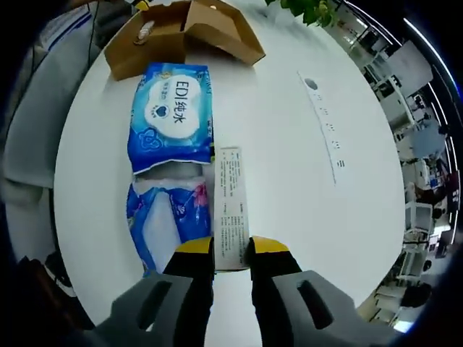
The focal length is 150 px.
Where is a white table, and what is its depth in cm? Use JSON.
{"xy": [290, 144], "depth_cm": 24.3}
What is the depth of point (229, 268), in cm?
9.4
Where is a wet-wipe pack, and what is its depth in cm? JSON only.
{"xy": [172, 116], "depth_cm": 17.0}
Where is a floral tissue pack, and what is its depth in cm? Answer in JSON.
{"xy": [170, 220], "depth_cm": 13.5}
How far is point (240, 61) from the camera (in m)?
0.274
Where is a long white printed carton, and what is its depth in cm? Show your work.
Pixel: (231, 206)
Edges: (214, 209), (247, 209)
Apparent size = 247 - 214 = 33 px
Physical size: about 2.7 cm
Depth = focal length * physical size / apparent size = 150 * 2.7 / 33 = 12.3 cm
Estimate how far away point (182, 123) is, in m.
0.173
